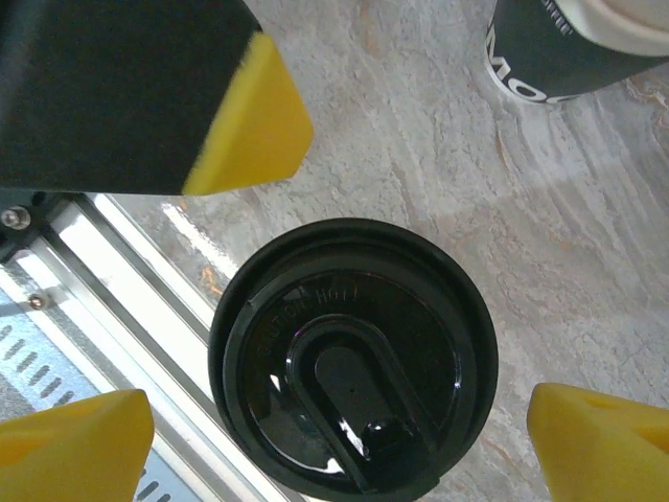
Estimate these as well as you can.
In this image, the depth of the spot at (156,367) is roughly 247 millimetres.
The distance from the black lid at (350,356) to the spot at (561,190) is 179 millimetres.
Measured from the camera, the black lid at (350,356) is 104 millimetres away.
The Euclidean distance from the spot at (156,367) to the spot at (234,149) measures 207 millimetres.
